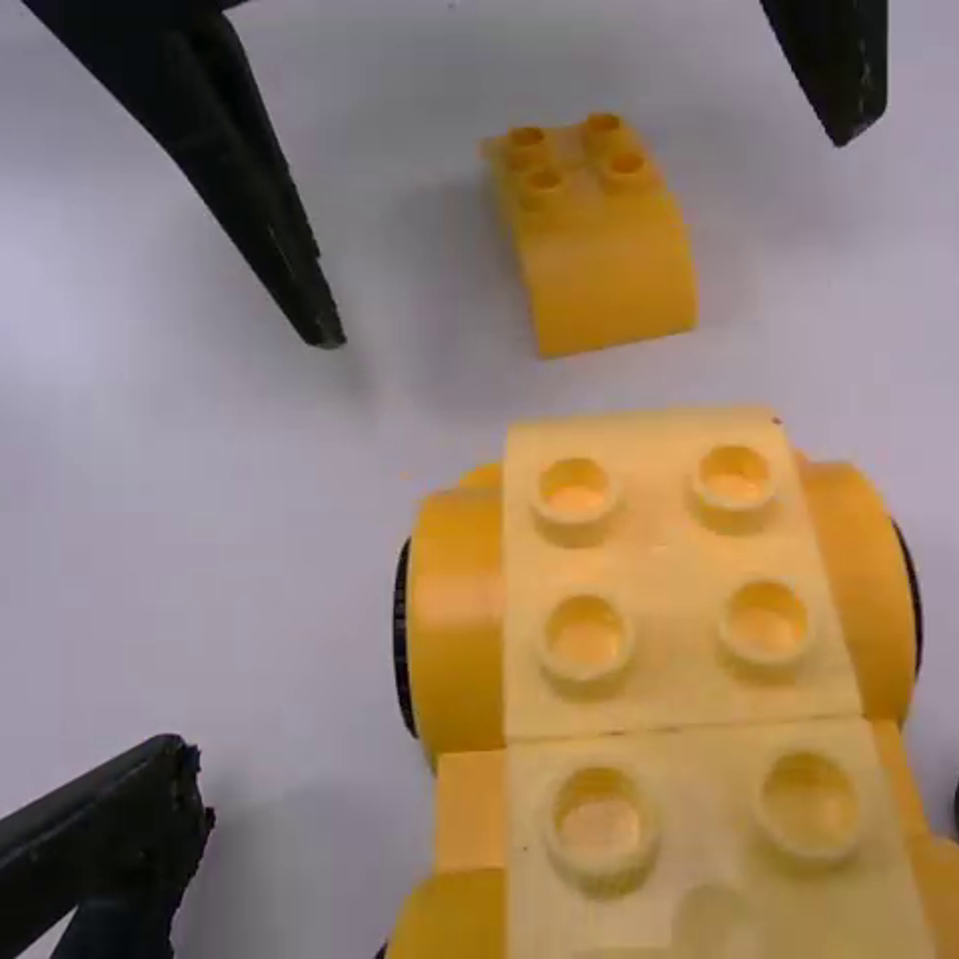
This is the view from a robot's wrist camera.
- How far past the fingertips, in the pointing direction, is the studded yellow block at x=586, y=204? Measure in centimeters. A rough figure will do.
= 9
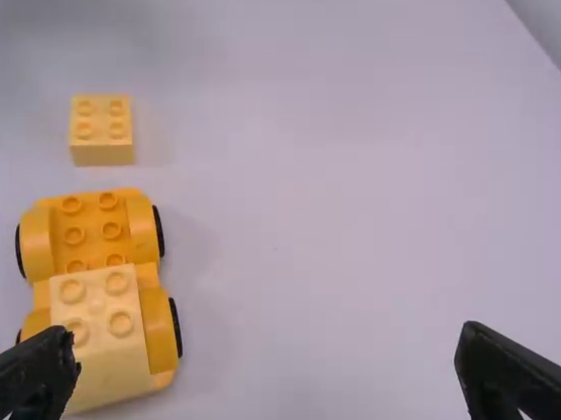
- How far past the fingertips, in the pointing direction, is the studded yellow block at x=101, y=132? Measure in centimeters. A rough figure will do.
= 14
